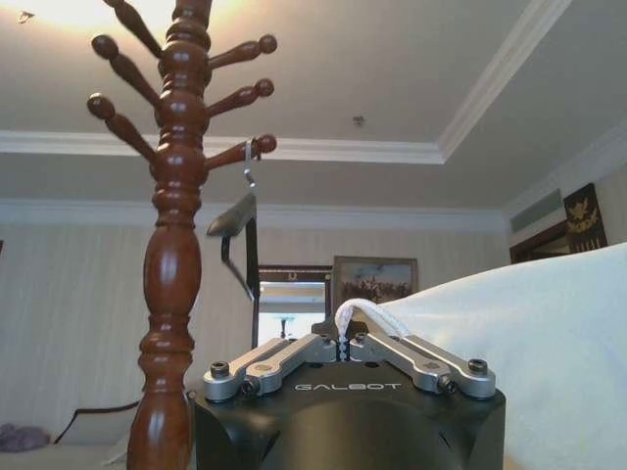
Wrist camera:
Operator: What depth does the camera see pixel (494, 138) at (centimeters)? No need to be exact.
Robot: 262 centimeters
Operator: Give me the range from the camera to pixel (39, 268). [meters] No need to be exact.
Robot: 3.48 meters
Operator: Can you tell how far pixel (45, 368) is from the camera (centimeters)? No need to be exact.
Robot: 324 centimeters
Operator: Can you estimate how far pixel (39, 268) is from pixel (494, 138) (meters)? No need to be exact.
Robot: 3.94 meters
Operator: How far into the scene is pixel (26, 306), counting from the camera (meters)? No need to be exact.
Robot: 3.38 meters
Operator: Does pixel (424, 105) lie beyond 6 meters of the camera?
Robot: No
